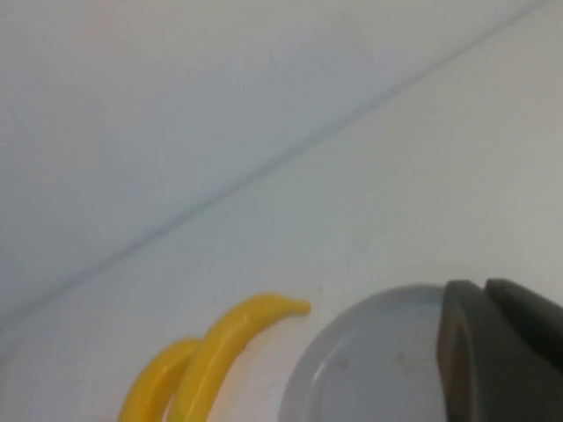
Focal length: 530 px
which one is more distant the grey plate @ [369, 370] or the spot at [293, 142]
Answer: The spot at [293, 142], it's more distant.
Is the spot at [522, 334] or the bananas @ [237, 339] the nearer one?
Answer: The spot at [522, 334] is nearer the lens.
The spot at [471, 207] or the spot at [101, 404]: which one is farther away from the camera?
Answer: Probably the spot at [101, 404].
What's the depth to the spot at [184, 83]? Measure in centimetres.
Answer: About 76.4 cm.
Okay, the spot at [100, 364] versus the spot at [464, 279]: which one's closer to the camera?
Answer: It looks like the spot at [464, 279] is nearer.
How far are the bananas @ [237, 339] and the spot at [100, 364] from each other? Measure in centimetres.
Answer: roughly 32.1 cm
